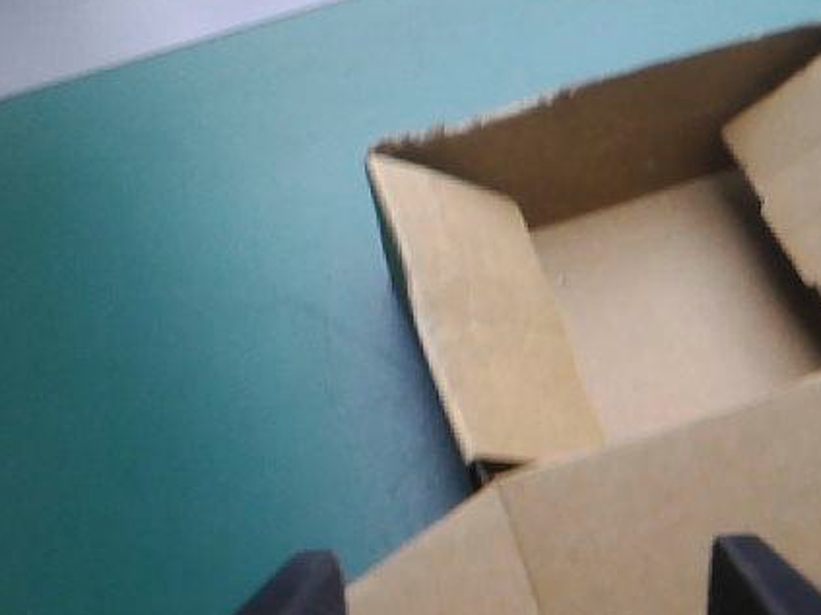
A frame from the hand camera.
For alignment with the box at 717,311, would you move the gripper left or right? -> Right
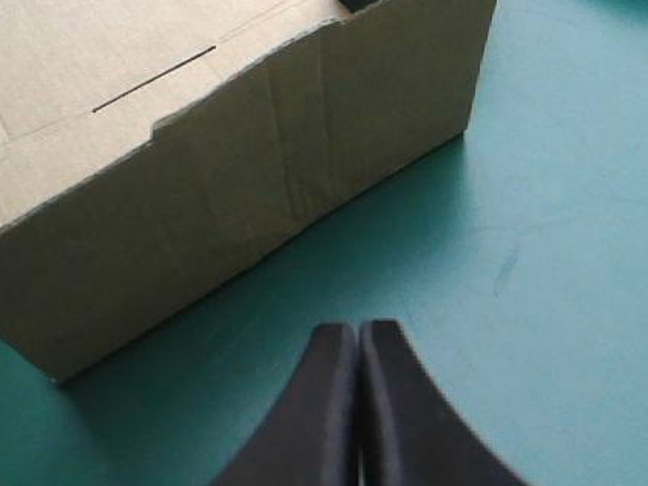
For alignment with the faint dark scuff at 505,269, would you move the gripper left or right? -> Right
